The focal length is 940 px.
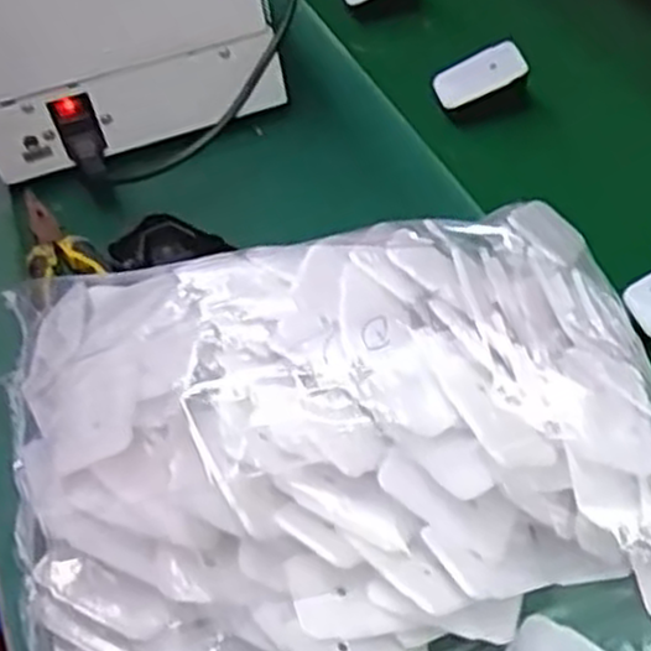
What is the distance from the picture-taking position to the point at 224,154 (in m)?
0.737

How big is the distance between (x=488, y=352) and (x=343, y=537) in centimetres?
10.8

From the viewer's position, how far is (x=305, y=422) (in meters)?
0.422

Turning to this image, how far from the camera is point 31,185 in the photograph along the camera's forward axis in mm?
703

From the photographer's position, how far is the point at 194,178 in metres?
0.744

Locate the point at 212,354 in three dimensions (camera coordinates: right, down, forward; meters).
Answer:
(-0.053, 0.013, 0.458)

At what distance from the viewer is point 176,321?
1.577ft

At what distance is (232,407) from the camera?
434 mm

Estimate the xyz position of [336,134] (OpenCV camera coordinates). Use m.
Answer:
(0.009, -0.151, 0.742)

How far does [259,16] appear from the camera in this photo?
65.8 cm

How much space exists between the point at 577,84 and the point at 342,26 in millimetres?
291

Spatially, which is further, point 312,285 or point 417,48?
point 417,48

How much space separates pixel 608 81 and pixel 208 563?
0.747 meters

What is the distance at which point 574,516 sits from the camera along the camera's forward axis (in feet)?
1.424

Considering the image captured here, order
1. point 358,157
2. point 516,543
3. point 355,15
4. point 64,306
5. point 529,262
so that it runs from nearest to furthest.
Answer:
point 516,543, point 529,262, point 64,306, point 358,157, point 355,15

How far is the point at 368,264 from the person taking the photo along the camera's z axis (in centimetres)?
48.2

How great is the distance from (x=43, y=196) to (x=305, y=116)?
0.200 metres

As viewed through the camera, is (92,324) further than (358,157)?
No

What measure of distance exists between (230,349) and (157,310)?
0.052 meters

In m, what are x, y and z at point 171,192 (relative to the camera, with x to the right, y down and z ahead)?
(-0.118, -0.104, 0.747)

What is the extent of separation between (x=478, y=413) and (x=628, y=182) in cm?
69.2

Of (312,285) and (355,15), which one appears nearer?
(312,285)

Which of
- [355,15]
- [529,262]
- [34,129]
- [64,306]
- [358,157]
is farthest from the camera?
[355,15]
